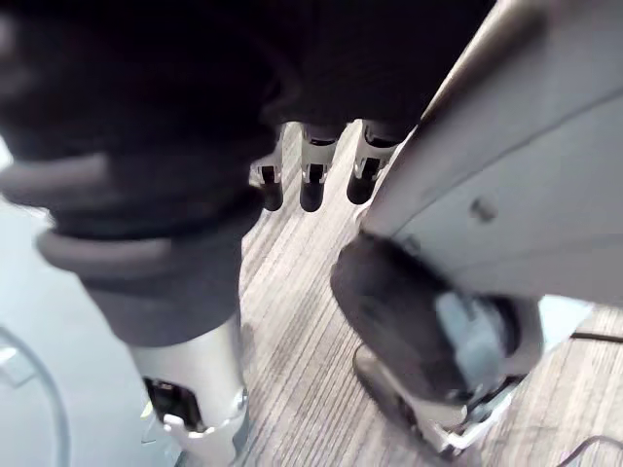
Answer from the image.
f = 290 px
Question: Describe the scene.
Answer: A blurry close-up shows black and silver robotic hand parts above a streaked, light grey-beige surface. Three slim dark-tipped fingers point down near the top, and a large pale grey panel fills the upper right. A pale bluish area is on the left, and thin dark cables are at the lower right.

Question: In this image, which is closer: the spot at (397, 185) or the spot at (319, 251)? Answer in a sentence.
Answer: That would be the spot at (397, 185).

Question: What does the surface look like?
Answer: It is a light grey-beige surface with fine, wood-like streaks.

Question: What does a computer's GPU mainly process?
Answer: Graphics and parallel calculations

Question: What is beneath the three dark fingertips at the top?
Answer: A streaked, wood-look surface

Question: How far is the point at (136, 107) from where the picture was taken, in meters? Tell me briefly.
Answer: Looks like 0.04 m.

